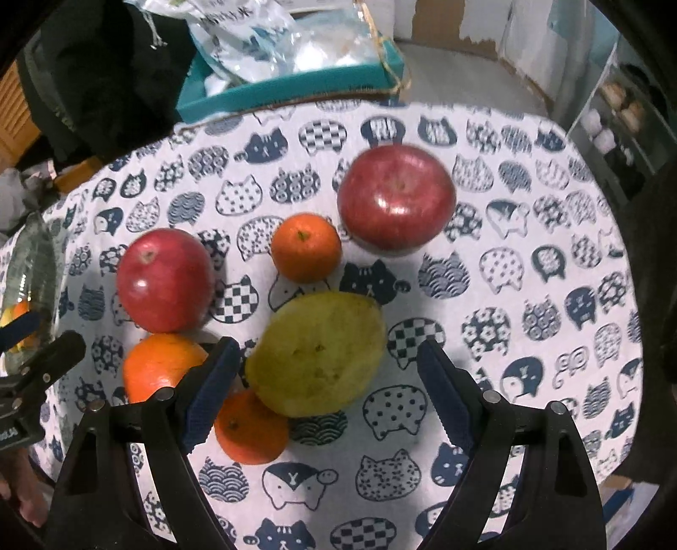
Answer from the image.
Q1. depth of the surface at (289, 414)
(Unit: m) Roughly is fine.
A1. 0.12 meters

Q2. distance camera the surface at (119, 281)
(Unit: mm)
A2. 126 millimeters

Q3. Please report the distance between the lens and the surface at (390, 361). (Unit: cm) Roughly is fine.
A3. 16 centimeters

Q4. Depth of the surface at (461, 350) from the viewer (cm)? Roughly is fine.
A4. 15 centimeters

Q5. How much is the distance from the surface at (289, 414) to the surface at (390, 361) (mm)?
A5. 74 millimeters

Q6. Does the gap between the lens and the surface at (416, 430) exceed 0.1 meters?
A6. yes

